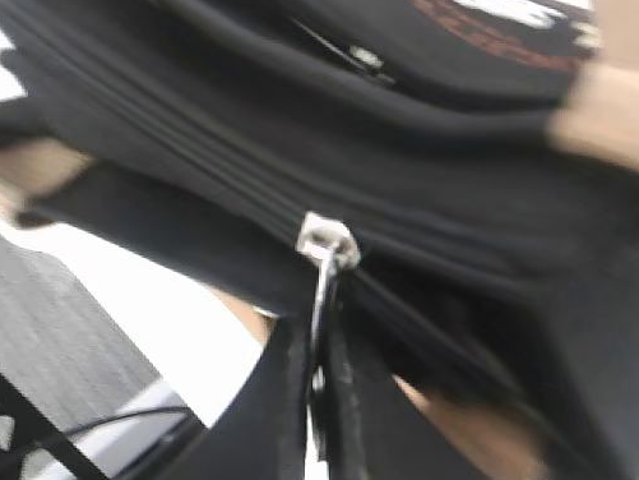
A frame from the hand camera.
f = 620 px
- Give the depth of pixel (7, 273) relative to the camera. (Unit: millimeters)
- 1490 mm
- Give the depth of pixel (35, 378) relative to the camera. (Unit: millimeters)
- 1475 mm
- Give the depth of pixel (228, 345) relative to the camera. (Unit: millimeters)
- 360 mm
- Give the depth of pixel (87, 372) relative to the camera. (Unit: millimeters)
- 1404 mm
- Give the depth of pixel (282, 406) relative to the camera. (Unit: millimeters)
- 86 mm
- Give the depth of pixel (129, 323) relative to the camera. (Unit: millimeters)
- 394 mm
